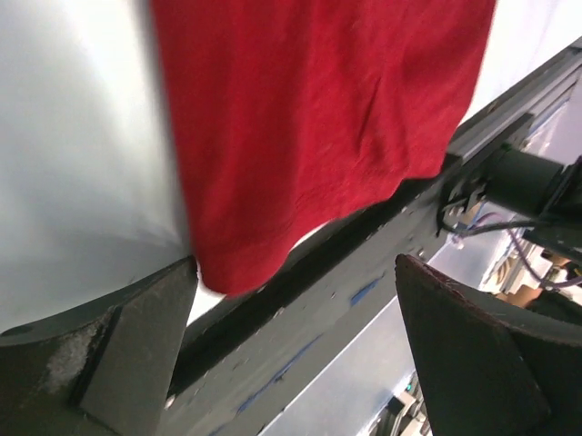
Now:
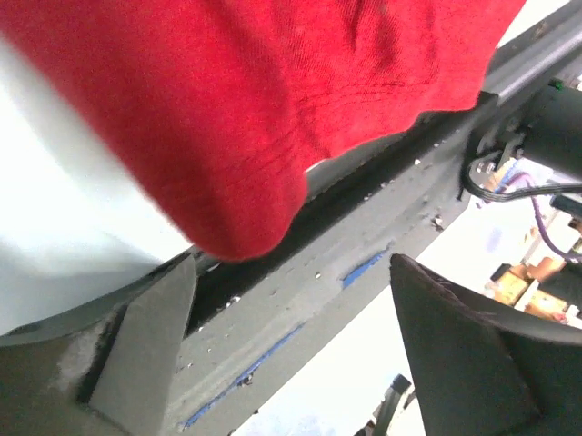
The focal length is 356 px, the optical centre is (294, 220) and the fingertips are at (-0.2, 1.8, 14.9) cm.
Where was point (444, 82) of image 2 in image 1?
[415, 161]
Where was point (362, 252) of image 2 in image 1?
[365, 278]
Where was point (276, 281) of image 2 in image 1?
[306, 299]
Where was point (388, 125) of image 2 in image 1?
[379, 194]
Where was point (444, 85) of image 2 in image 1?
[415, 163]
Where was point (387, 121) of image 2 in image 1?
[378, 192]
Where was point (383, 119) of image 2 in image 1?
[375, 191]
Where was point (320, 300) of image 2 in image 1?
[334, 315]
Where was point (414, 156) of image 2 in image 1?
[401, 206]
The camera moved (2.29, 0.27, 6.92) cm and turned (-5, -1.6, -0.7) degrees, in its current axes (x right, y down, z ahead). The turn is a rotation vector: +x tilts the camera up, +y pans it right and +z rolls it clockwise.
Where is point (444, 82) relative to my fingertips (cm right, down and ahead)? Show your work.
Same point in image 1: (415, 161)
Lens distortion: small
With the camera's turn undone = (415, 161) rotated by (5, 1.6, 0.7) degrees = (429, 129)
Disparity in y = 129 - 82 = 47 px
Pixels from centre = 129 - 220 = -91 px
Depth = (focal length * move down - pixels from centre * move ahead) / disparity = (356 * 0.27 - (-91) * 6.92) / 47 = (96.12 - (-629.72)) / 47 = 725.84 / 47 = 15.4 cm
Right of the camera ~ 6.6 cm
Down from the camera ~ -6.1 cm
From the fingertips = (right, down, depth) - fingertips = (6.6, -6.1, 15.4) - (-0.2, 1.8, 14.9) = (6.8, -7.9, 0.5) cm
Would the fingertips close on that exact spot? no
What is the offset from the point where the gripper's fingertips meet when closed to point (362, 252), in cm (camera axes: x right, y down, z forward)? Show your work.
Same point in image 1: (365, 278)
Lens distortion: small
With the camera's turn undone = (365, 278) rotated by (5, 1.6, 0.7) degrees = (374, 248)
Disparity in x = 374 - 362 = 12 px
Pixels from centre = 374 - 294 = 80 px
Depth = (focal length * move right - pixels from centre * move ahead) / disparity = (356 * 2.29 - 80 * 6.92) / 12 = (815.24 - 553.6) / 12 = 261.64 / 12 = 21.8 cm
Right of the camera = (x - centre x) * depth / focal length = (362 - 294) * 21.8 / 356 = 4.2 cm
Down from the camera = (y - centre y) * depth / focal length = (252 - 220) * 21.8 / 356 = 2.0 cm
From the fingertips = (right, down, depth) - fingertips = (4.2, 2.0, 21.8) - (-0.2, 1.8, 14.9) = (4.4, 0.2, 6.9) cm
Would the fingertips close on that exact spot? no
